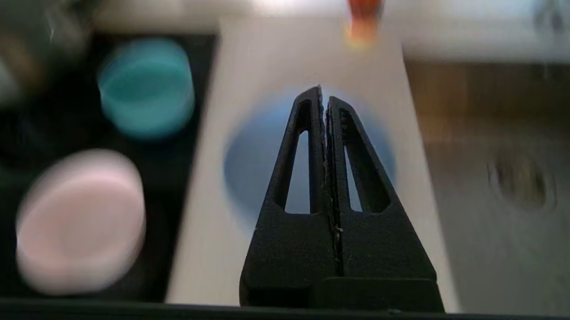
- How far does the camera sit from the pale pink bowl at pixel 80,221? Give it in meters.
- Maybe 0.423 meters.
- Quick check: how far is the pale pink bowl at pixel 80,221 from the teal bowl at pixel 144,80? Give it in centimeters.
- Just about 20.7 centimeters.
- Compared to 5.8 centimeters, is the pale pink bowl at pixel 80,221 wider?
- Yes.
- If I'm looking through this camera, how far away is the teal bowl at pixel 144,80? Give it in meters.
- Looks like 0.532 meters.
